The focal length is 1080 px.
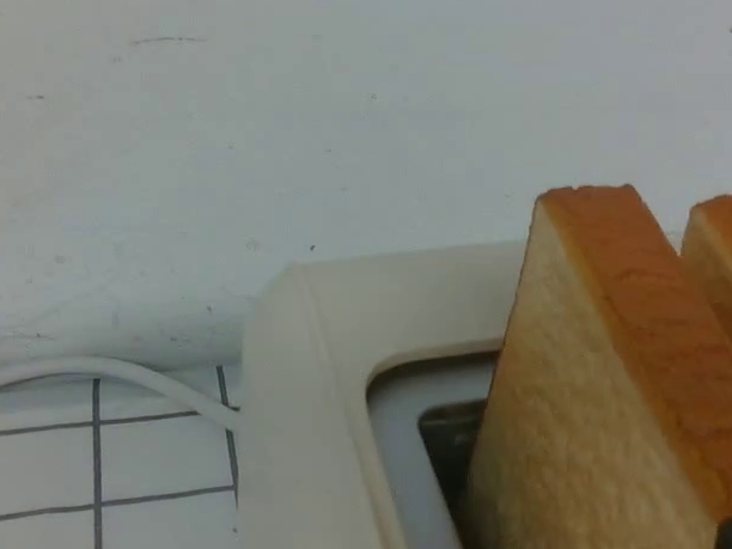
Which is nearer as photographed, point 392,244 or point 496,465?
point 496,465

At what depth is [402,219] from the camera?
0.418 m

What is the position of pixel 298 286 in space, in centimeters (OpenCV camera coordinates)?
(-1.5, 0.3, 23.7)

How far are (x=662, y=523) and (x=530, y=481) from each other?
0.148 feet

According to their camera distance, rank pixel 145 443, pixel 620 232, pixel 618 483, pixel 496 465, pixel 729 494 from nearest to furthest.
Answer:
pixel 729 494
pixel 618 483
pixel 620 232
pixel 496 465
pixel 145 443

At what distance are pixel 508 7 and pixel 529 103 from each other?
0.125ft

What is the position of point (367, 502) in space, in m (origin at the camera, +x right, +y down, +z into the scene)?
(0.000, 0.040, 0.188)

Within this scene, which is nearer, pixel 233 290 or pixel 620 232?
pixel 620 232

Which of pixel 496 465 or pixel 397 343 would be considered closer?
pixel 496 465

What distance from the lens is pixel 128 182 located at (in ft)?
1.287

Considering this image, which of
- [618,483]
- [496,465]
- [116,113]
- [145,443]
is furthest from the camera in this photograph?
[145,443]

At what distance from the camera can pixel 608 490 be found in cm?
14.3

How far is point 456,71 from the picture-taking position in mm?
384

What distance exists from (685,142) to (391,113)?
11.7 cm

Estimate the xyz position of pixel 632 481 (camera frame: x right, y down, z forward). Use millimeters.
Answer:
(34, 26, 135)

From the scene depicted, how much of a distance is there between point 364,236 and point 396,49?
0.077m

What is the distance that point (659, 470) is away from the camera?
12.8 centimetres

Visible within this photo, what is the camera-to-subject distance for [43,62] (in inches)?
14.13

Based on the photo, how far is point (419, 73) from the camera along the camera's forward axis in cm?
38.2

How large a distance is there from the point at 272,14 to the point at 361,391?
0.188 metres

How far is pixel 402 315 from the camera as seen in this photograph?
9.05 inches

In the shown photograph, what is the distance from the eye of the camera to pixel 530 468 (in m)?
0.171

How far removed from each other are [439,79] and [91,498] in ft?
0.641
